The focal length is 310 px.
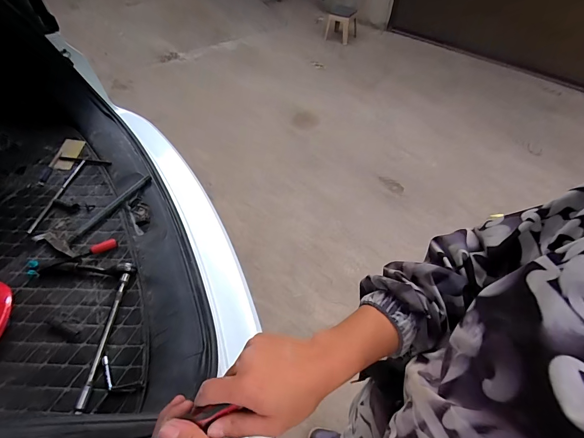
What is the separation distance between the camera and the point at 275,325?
1480 millimetres

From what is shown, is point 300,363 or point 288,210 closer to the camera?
point 300,363

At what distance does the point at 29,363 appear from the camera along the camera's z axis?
0.64 meters

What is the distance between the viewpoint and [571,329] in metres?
0.19

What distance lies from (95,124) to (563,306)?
1.35m

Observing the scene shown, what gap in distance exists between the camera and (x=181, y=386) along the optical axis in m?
0.55

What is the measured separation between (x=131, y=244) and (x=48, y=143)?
0.59m

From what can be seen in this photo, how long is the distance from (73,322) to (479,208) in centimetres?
201.5

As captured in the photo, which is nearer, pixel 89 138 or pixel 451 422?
pixel 451 422

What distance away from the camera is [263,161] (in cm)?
221.2

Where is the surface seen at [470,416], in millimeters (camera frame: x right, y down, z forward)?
(130, 144, 228)

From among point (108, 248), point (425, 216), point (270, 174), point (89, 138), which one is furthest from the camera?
point (270, 174)

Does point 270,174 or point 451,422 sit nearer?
point 451,422

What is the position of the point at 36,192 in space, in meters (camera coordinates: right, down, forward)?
(-0.777, -0.082, 0.956)

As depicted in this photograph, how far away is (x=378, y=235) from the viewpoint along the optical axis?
185.5cm

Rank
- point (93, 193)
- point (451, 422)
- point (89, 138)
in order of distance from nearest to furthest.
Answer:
point (451, 422), point (93, 193), point (89, 138)

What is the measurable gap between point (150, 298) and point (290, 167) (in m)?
1.57

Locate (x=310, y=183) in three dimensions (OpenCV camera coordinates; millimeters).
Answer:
(119, -236, 2064)

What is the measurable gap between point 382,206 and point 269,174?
30.19 inches

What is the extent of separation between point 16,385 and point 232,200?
4.567 feet

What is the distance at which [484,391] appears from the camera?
0.24 m

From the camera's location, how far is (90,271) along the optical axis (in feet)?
2.52

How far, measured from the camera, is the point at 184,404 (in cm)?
30.2
